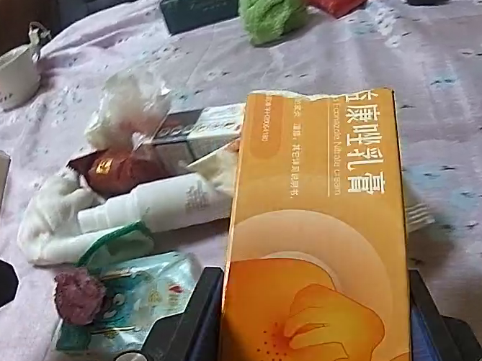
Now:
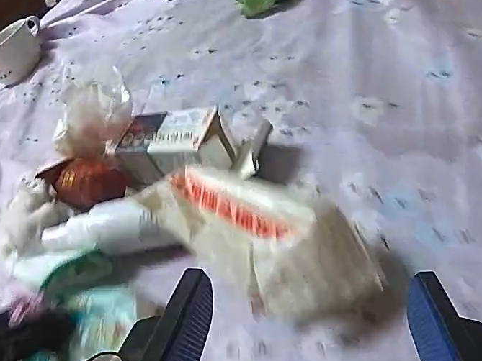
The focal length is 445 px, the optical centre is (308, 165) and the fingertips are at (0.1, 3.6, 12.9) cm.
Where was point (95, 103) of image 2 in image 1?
[135, 95]
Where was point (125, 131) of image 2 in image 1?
[161, 125]
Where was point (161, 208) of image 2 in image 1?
[218, 176]
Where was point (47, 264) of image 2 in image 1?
[85, 242]
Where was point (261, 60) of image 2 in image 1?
[277, 78]
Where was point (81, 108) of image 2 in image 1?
[119, 101]
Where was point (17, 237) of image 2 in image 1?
[49, 218]
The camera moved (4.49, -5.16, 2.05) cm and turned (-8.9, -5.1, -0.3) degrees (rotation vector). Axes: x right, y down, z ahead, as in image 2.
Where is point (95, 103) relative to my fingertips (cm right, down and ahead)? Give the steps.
In image 1: (135, 95)
Lens distortion: too large to triangulate
Estimated depth ≈ 25.7 cm
Right of the camera ≈ -13.5 cm
Down from the camera ≈ -4.0 cm
From the fingertips = (right, down, depth) − fingertips = (-13.5, -4.0, 25.7) − (0.1, 3.6, 12.9) = (-13.6, -7.6, 12.8) cm
Would the fingertips close on that exact spot? no
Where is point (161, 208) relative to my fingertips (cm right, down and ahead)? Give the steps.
In image 1: (218, 176)
Lens distortion: small
Corrected for the turn = (218, 176) rotated by (8.9, 5.1, 0.3) degrees = (258, 106)
Disparity in y = 106 − 208 = -102 px
Pixels from centre = 106 − 165 = -59 px
Depth = (focal length × move down − pixels from centre × move ahead) / disparity = (445 × (-5.16) − (-59) × 2.05) / (-102) = (-2296.2 − (-120.95)) / (-102) = -2175.25 / (-102) = 21.3 cm
Right of the camera ≈ -7.4 cm
Down from the camera ≈ 2.1 cm
From the fingertips = (right, down, depth) − fingertips = (-7.4, 2.1, 21.3) − (0.1, 3.6, 12.9) = (-7.5, -1.5, 8.4) cm
Would the fingertips close on that exact spot? no
